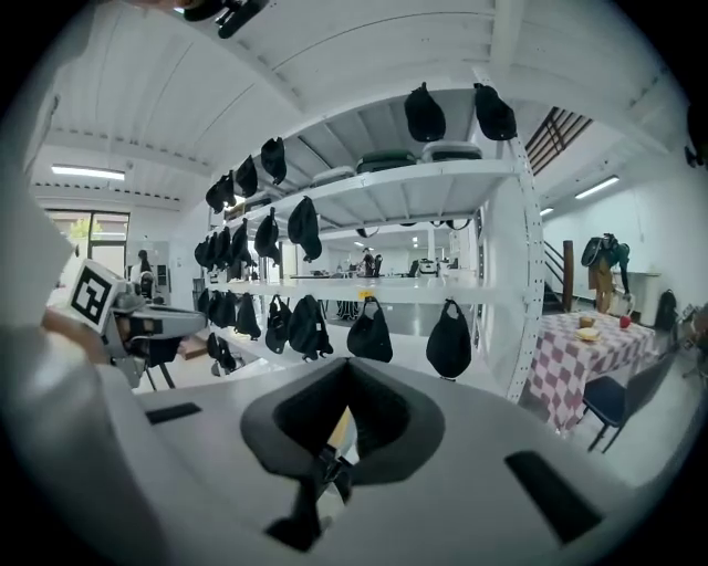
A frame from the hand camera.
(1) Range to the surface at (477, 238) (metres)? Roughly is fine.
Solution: 0.89
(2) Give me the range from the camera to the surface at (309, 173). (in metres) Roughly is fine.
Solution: 1.18
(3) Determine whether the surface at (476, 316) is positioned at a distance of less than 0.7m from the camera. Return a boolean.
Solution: false
